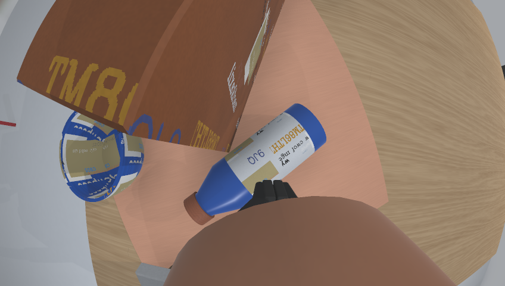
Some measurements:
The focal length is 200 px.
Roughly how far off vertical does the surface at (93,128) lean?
14 deg

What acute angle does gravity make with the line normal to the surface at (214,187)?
32 deg

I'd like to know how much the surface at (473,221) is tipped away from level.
0 deg

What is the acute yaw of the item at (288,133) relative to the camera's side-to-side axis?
37 deg

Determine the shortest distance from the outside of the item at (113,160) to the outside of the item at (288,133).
2.1 inches

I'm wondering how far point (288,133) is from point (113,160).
7.6 inches

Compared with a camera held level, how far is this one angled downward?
85 deg

